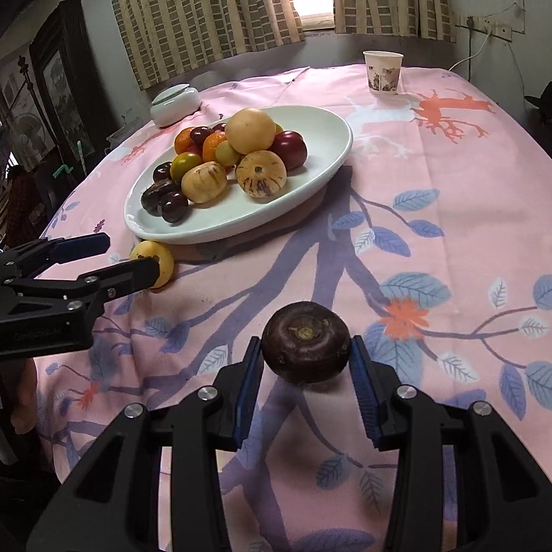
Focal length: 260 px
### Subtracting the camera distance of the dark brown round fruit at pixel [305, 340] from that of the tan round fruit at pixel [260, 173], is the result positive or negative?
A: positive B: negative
A: positive

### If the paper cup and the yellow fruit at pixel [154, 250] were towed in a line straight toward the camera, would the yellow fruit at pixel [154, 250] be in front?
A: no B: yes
B: yes

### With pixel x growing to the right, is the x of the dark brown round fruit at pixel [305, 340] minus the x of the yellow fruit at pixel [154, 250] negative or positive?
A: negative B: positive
B: positive

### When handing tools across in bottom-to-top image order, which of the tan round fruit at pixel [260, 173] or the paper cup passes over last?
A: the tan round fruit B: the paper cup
B: the paper cup

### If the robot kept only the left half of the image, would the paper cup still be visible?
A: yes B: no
B: no

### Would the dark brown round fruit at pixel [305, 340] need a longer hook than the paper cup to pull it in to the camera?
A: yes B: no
B: no

